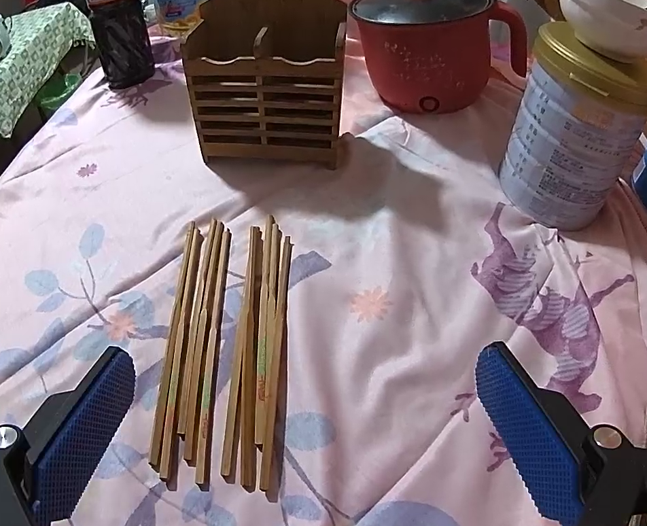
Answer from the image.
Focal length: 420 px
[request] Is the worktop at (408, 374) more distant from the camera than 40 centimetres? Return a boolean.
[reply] False
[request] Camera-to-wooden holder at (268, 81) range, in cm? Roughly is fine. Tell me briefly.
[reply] Around 34 centimetres.
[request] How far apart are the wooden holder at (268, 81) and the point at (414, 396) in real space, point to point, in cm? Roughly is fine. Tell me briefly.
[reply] Roughly 29 centimetres.
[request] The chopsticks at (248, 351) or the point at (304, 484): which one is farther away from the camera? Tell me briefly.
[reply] The chopsticks at (248, 351), by depth.
